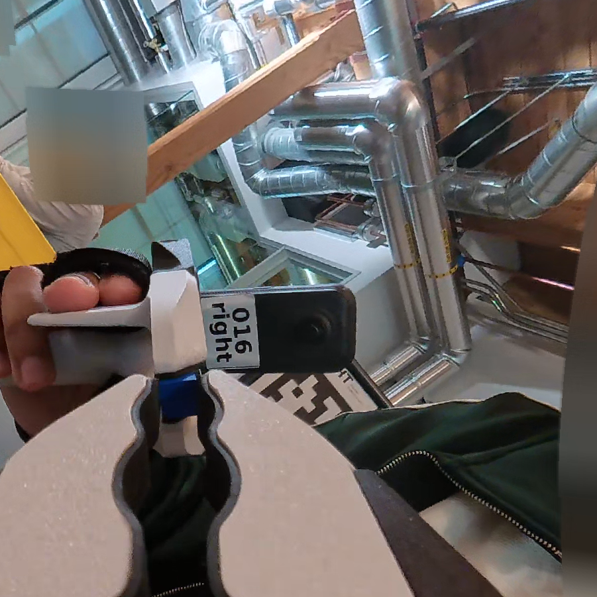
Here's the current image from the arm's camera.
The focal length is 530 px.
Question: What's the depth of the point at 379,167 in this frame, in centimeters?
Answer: 314.8cm

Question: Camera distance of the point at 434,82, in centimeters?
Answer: 375.3cm

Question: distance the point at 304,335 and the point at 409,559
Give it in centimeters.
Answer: 20.8cm

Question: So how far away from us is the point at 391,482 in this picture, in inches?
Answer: 15.4in

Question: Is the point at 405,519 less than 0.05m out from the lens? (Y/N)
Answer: N

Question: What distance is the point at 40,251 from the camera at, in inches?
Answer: 15.8in

